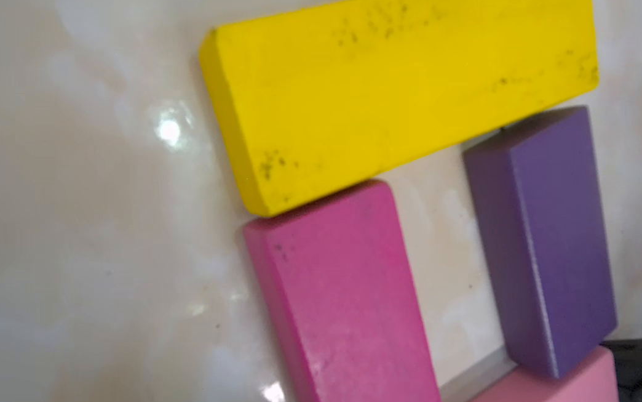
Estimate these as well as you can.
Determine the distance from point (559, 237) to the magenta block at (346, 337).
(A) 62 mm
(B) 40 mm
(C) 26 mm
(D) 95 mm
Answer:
(A)
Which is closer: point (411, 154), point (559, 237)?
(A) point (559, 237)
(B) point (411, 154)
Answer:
(B)
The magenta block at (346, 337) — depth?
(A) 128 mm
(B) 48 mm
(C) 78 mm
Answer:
(C)
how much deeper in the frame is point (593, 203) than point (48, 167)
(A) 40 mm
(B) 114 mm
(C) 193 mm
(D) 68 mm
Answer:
(A)
